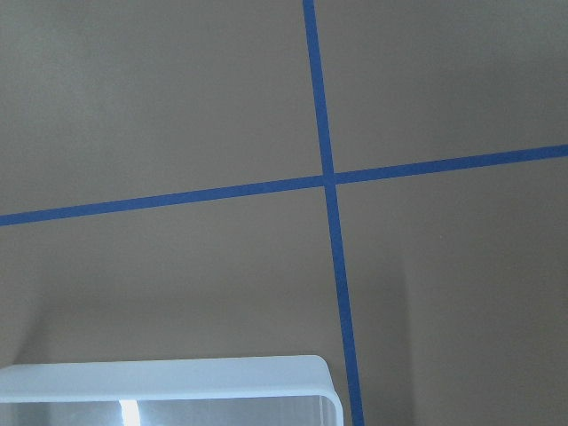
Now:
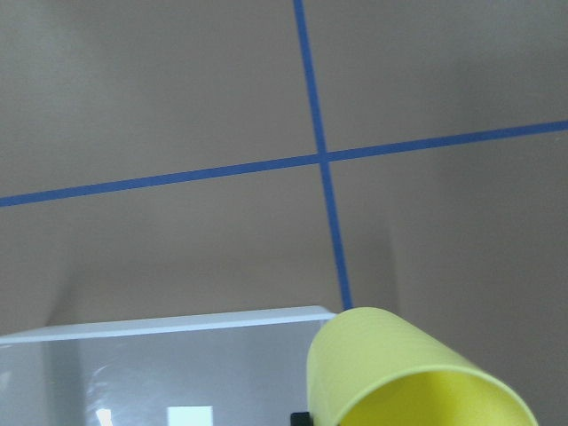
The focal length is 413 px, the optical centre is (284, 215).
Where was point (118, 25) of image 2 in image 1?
[59, 35]
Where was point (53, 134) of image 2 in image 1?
out of view
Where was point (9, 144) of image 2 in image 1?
out of view
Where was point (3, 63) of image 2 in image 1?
out of view
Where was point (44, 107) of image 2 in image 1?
out of view
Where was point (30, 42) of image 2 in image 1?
out of view
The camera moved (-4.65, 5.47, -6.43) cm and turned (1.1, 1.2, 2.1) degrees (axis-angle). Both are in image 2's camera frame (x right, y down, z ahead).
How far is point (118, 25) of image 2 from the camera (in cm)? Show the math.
Match in image 1: (59, 35)
Lens distortion: small
Without the rotation = (59, 35) rotated by (-1.1, -1.2, -2.1) degrees = (43, 51)
Shift in x = 43 - 118 = -75 px
Pixels from centre = 43 - 284 = -241 px
Depth = (focal length * move right - pixels from centre * move ahead) / shift = (413 * (-4.65) - (-241) * (-6.43)) / (-75) = (-1920.45 - 1549.63) / (-75) = -3470.08 / (-75) = 46.3 cm
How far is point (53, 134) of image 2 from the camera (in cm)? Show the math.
Match in image 1: out of view, so can't triangulate
Depth ≈ 46.1 cm
